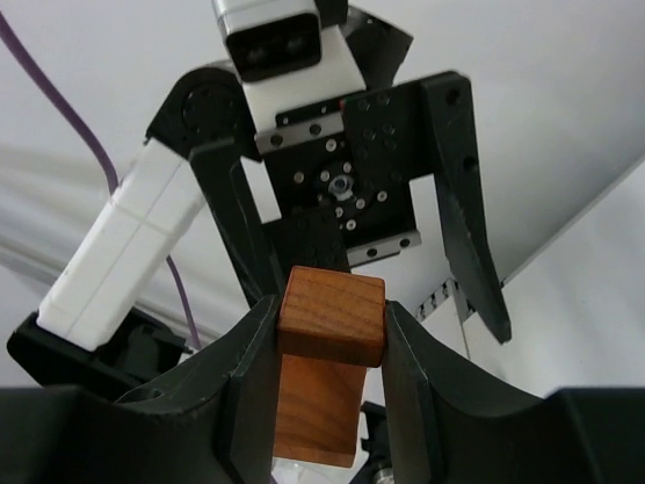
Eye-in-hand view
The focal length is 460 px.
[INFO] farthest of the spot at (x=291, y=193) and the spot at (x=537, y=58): the spot at (x=537, y=58)
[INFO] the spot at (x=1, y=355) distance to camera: 104.5 cm
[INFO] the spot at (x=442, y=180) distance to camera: 21.9 cm
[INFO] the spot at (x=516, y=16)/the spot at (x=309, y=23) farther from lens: the spot at (x=516, y=16)
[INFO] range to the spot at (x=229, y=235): 21.2 cm
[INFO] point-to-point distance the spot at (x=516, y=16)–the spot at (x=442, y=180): 43.5 cm
